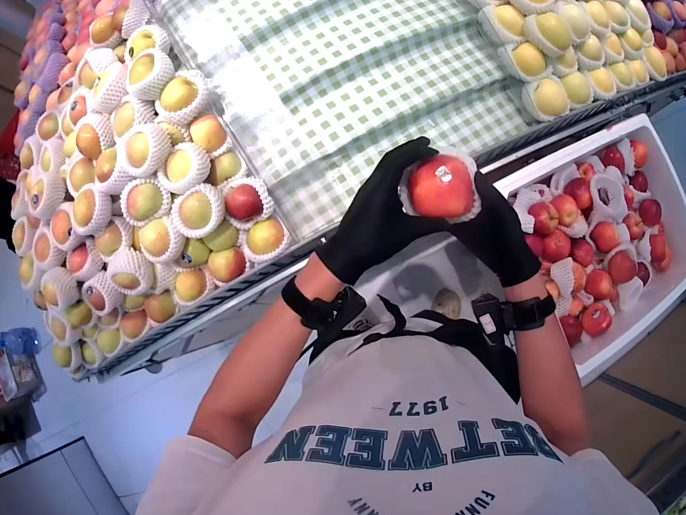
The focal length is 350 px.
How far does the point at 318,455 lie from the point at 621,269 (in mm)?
804

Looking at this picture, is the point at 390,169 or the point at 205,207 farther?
the point at 205,207

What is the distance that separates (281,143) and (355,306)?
0.343 meters

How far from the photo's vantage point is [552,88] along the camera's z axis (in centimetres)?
51.2

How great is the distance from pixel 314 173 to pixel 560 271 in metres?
0.565

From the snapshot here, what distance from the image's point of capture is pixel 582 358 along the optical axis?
0.628m

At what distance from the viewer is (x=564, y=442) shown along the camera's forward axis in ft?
0.979

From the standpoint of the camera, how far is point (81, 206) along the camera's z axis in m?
0.465

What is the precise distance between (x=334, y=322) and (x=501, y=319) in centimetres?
21.1

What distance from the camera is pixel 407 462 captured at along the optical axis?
22.6 centimetres

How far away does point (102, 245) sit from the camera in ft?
1.763

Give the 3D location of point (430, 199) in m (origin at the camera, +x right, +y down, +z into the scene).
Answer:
(0.093, -0.062, 0.357)

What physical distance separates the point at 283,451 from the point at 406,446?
10.1 cm

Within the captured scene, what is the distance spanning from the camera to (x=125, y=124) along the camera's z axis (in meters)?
0.459

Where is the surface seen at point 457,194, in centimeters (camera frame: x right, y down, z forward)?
(12.0, -6.8, 34.8)

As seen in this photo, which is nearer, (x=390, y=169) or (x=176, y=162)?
(x=390, y=169)

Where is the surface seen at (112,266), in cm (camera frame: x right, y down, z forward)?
(-41.5, 0.7, 52.1)

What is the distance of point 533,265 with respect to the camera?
37.0 cm

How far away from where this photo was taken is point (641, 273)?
0.666 m

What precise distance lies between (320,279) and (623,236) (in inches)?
31.72
